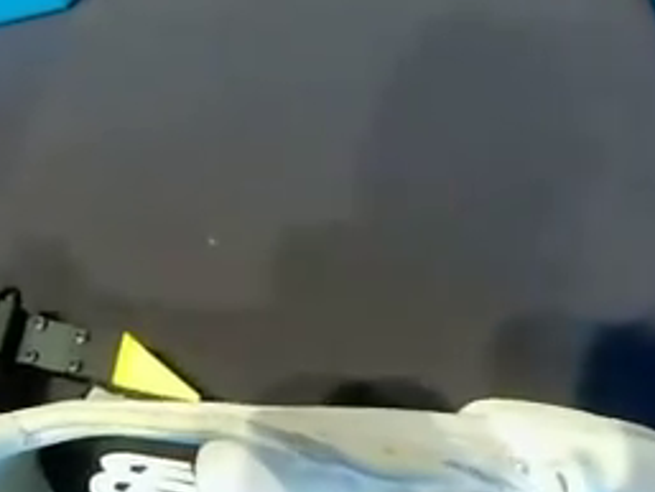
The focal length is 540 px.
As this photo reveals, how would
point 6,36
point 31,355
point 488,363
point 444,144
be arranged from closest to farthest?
1. point 31,355
2. point 488,363
3. point 444,144
4. point 6,36

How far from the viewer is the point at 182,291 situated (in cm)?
24.2

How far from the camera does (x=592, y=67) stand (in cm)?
29.2

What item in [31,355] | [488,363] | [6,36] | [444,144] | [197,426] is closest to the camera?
[197,426]

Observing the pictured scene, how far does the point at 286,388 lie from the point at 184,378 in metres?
0.05

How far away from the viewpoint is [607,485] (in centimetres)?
14.3

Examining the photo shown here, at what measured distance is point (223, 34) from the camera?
0.30 meters

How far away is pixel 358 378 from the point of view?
0.745 ft

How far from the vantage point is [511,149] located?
26.9cm

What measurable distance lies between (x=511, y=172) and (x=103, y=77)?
0.769ft

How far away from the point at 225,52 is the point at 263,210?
106 mm

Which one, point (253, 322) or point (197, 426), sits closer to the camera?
point (197, 426)

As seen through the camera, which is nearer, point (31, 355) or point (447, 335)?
point (31, 355)

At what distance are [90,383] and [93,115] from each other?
0.16 meters

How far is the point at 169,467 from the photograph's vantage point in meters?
0.17

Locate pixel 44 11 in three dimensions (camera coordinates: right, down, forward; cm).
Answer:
(-19.4, -17.2, 31.1)

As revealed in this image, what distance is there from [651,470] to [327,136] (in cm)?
21.0

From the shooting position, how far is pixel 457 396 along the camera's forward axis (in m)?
0.22

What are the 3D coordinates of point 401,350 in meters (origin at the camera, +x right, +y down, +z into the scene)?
(0.033, 0.046, 0.231)

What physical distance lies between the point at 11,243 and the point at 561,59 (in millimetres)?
329

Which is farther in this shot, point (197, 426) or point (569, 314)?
point (569, 314)

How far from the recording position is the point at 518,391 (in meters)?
0.22

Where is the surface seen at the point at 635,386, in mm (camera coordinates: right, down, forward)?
(150, 63, 224)
